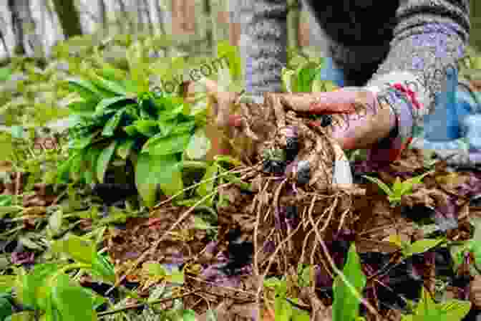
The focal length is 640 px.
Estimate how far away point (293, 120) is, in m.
0.804
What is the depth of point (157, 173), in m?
1.092
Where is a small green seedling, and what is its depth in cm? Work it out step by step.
Position in the image: (398, 187)
Edges: (362, 176), (434, 171)
Apparent size = √((434 − 362)² + (176 − 171)²) = 72 px
True size ≈ 10.0 cm
Distance from the camera = focal length × true size / apparent size = 640 × 10.0 / 72 = 88.9 cm
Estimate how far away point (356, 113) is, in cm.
81.9
